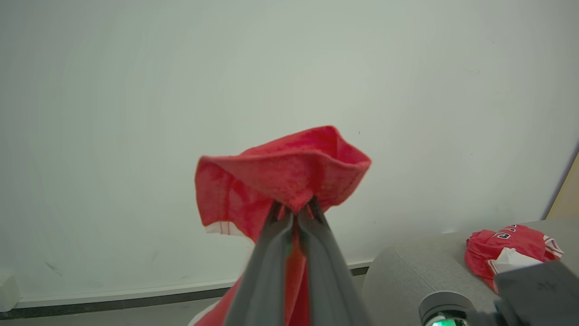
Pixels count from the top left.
The camera is separated from the spot at pixel <100, 297> by 63.2 cm.
For the spot at pixel <88, 307> versus the spot at pixel <45, 102>, the deeper object is the spot at pixel <88, 307>.
Looking through the camera, the spot at pixel <529, 64> is about 80.9 cm away.
